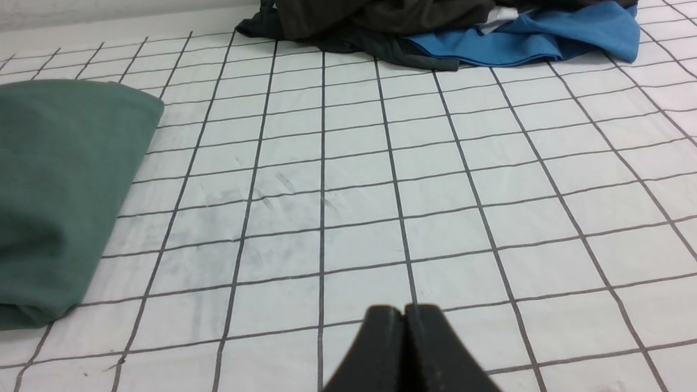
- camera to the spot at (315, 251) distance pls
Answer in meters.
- Roughly 0.362 meters from the viewpoint.
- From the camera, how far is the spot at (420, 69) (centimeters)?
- Its depth is about 54.5 centimeters.
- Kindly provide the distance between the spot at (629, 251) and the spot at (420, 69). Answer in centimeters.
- About 27.3 centimeters, straight-line.
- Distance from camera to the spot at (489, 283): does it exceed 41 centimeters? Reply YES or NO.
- NO.
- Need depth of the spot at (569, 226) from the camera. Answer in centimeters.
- The depth is 34.8 centimeters.
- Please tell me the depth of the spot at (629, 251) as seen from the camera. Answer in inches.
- Its depth is about 12.8 inches.
